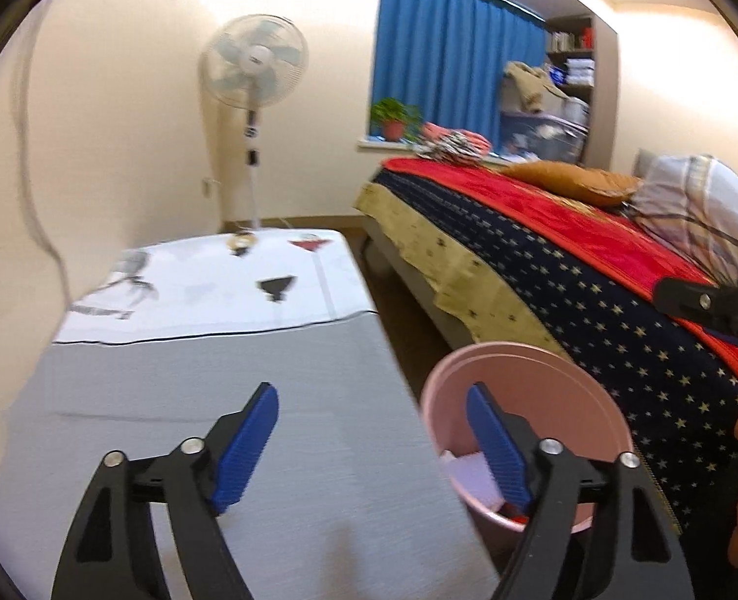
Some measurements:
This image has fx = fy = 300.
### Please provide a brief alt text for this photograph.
A bedroom with a covered table, a standing fan, a round plastic tub and a bed, viewed past the dark jaws of a gripper.

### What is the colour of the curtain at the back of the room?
The curtain is blue.

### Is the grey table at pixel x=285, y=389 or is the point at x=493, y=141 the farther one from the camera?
The point at x=493, y=141.

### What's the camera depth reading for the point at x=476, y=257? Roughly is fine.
Approximately 0.52 m.

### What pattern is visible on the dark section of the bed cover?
The dark section of the bed cover is decorated with a pattern of small stars.

